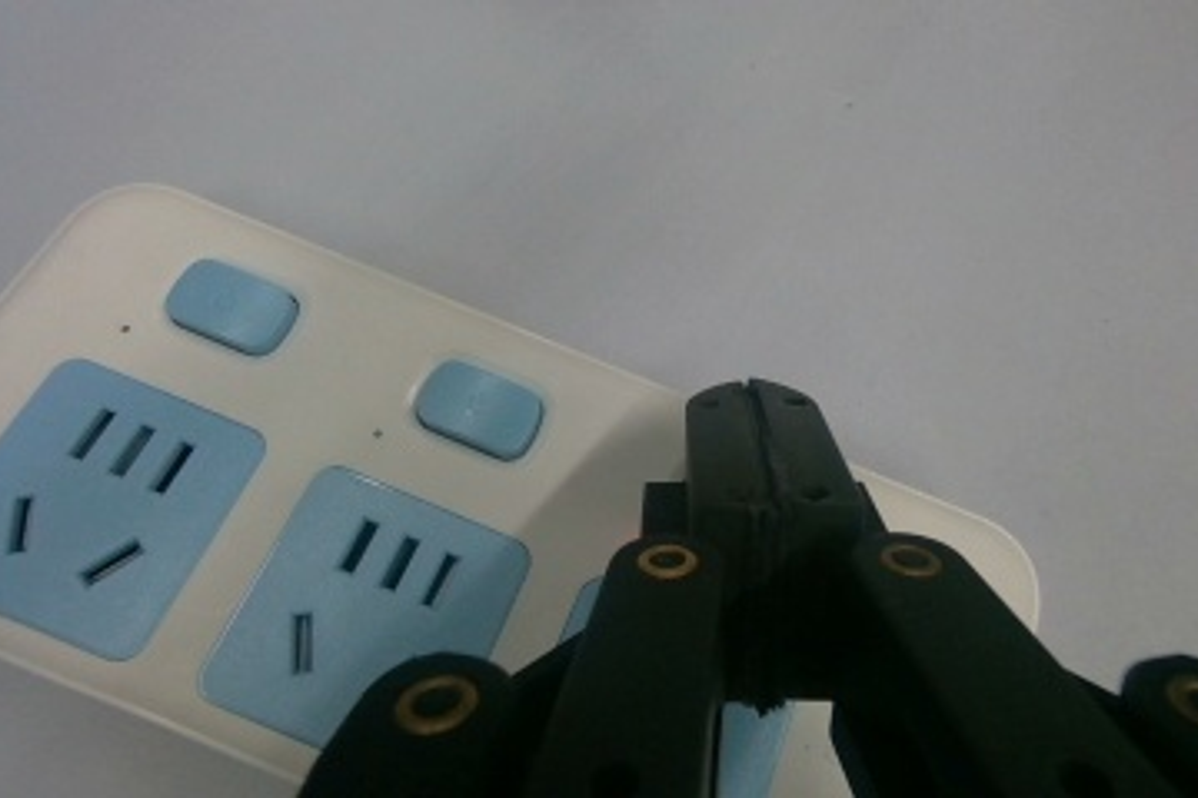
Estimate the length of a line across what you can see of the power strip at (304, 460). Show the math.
True size ~ 7.1 cm
Edges: (192, 735), (381, 273)
Size in the image = sqrt((381 - 192)**2 + (735 - 273)**2) = 499 px
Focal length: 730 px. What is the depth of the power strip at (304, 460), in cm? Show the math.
Depth = focal length * true size / size in the image = 730 * 7.1 / 499 = 10.4 cm
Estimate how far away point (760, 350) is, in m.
0.153
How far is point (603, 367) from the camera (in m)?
0.118
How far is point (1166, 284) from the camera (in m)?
0.169
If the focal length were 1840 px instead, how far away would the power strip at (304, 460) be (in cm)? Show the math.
Depth = focal length * true size / size in the image = 1840 * 7.1 / 499 = 26.2 cm
